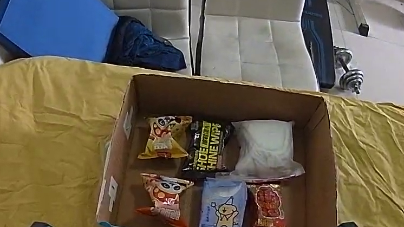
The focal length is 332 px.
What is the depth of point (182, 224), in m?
0.484
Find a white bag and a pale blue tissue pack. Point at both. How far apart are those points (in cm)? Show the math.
White bag: at (266, 148), depth ≈ 52.0 cm
Pale blue tissue pack: at (221, 208), depth ≈ 49.2 cm
Difference in the image plane ≈ 11.5 cm
Depth difference = 52.0 - 49.2 = 2.8 cm
Straight-line distance = √(difference in the image plane² + depth difference²) = √(11.5² + 2.8²) = 11.8 cm
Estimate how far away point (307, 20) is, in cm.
165.7
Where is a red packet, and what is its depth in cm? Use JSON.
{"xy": [269, 212], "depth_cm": 49.5}
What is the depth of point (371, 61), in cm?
176.9
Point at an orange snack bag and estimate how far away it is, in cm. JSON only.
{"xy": [163, 202], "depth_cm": 47.3}
